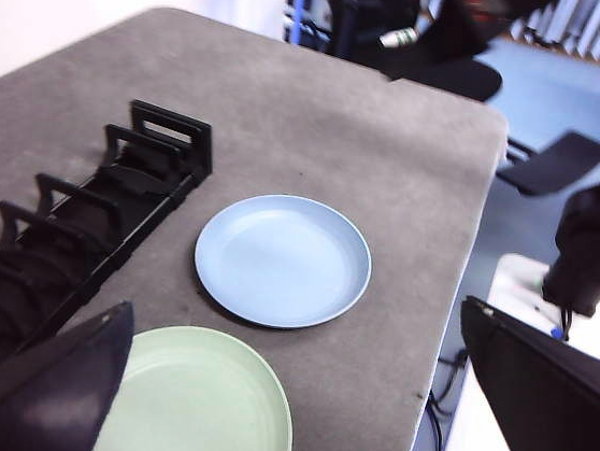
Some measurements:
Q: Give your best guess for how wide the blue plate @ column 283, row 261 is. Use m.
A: 0.202 m
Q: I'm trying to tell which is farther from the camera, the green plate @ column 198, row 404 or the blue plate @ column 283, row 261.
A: I'd go with the blue plate.
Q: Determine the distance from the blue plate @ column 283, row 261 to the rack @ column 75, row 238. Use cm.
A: Approximately 22.4 cm.
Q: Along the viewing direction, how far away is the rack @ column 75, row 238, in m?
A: 0.475 m.
